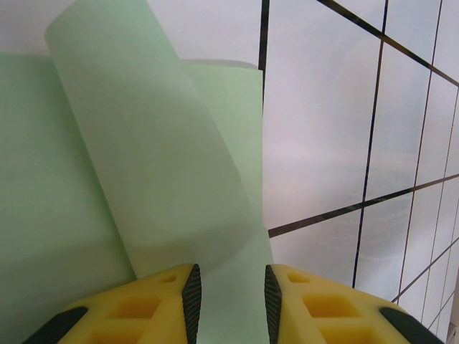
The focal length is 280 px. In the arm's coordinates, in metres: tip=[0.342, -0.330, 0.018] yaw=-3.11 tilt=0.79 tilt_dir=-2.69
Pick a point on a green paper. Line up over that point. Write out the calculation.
Green paper: pixel (179, 201)
Spot straight below the gripper: (202, 260)
Gap right in the image ≈ -0.009 m
Gap up in the image ≈ 0.024 m
Image right, in the arm's axes = (cos(yaw), sin(yaw)) = (cos(-3.11), sin(-3.11)) = (-1.000, -0.032)
Image up, in the arm's axes = (-sin(yaw), cos(yaw)) = (0.032, -1.000)
Move = gap right * image right + gap up * image up = -0.009 * (-1.000, -0.032) + 0.024 * (0.032, -1.000) = (0.010, -0.024) m
Goal = tip + move = (0.342, -0.330) + (0.010, -0.024) = (0.352, -0.354) m
Distance to move = sqrt(0.010^2 + (-0.024)^2) = 0.026 m
Lined up before moving (within 0.02 m)? 0.026 >= 0.02, so no
